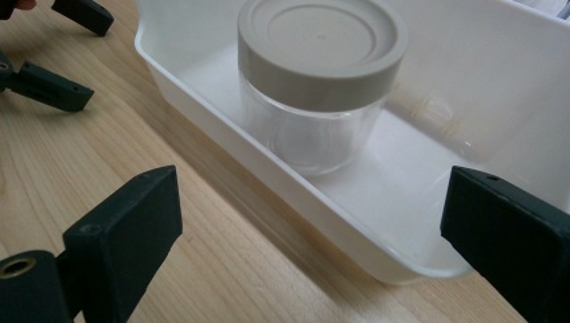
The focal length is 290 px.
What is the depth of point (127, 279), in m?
0.07
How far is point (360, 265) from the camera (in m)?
0.15
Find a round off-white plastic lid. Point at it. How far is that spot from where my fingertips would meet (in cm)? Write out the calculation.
Where the fingertips would meet: at (307, 178), depth: about 11.2 cm
Round off-white plastic lid: at (321, 47), depth: about 13.2 cm
Ahead = object depth - fingertip depth = 13.2 - 11.2 = 2.0 cm
Right of the fingertips: about 0.8 cm
Down from the fingertips: about -5.8 cm
Straight-line distance = sqrt(ahead^2 + right^2 + down^2) = sqrt(2.0^2 + 0.8^2 + (-5.8)^2) = 6.2 cm
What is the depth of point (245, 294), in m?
0.15
